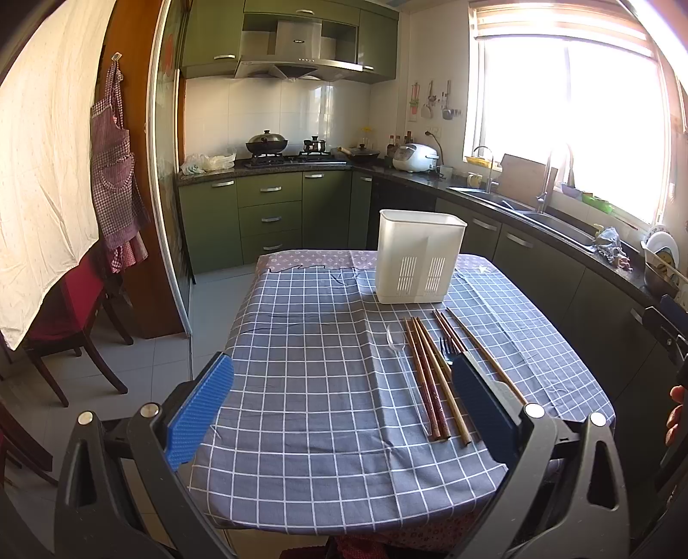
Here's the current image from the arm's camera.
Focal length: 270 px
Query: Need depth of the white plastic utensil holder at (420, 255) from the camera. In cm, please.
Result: 42.1 centimetres
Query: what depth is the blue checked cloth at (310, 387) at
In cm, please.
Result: 30.9 centimetres
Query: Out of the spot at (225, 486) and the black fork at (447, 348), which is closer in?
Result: the spot at (225, 486)
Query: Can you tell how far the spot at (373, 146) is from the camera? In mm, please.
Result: 2249 millimetres
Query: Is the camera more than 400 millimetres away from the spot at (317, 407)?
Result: no
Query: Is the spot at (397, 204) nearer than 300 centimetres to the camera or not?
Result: yes
